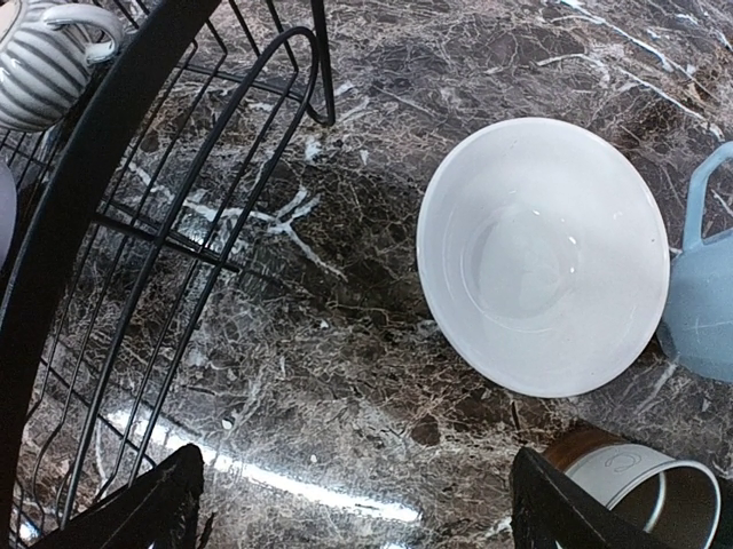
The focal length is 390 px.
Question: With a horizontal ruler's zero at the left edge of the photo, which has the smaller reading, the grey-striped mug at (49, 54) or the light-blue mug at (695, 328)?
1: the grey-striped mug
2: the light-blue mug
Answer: 1

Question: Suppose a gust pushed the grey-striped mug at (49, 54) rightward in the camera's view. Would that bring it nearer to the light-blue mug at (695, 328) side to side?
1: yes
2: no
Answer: 1

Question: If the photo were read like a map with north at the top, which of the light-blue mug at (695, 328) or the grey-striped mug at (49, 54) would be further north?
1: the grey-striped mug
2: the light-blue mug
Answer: 1

